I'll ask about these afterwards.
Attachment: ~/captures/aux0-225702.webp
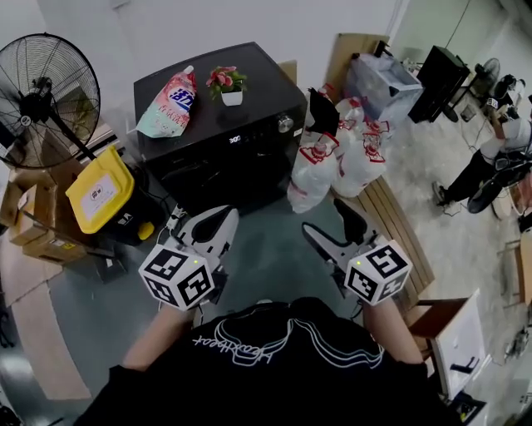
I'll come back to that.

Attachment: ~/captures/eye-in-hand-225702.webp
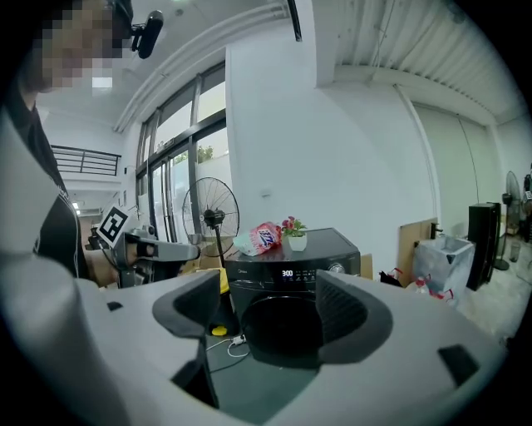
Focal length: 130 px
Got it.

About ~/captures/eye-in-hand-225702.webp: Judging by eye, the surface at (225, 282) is 0.9 metres from the camera.
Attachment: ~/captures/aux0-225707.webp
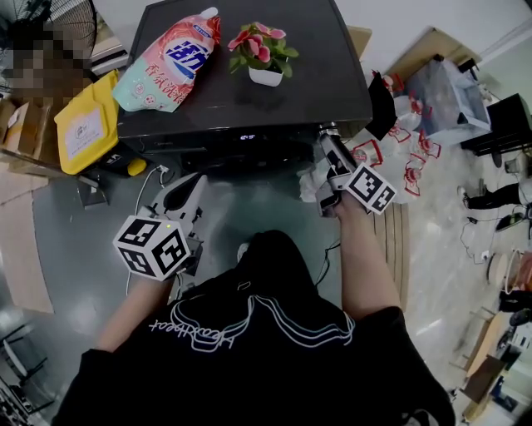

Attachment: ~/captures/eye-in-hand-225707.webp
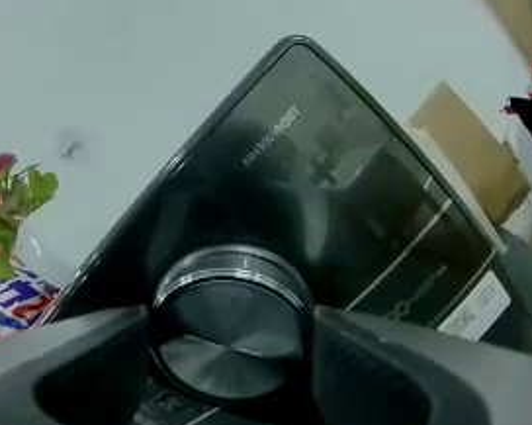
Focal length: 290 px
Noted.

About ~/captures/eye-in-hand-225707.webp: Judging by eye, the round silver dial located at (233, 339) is 0.1 metres from the camera.
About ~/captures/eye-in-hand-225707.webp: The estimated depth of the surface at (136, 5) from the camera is 0.7 metres.
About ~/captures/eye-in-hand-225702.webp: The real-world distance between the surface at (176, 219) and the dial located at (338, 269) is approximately 2.6 metres.
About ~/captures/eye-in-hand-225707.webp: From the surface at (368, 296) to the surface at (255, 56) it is 0.8 metres.
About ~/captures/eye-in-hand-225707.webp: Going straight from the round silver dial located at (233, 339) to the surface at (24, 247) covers 0.2 metres.
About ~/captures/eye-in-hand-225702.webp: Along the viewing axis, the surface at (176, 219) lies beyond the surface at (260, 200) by 0.8 metres.
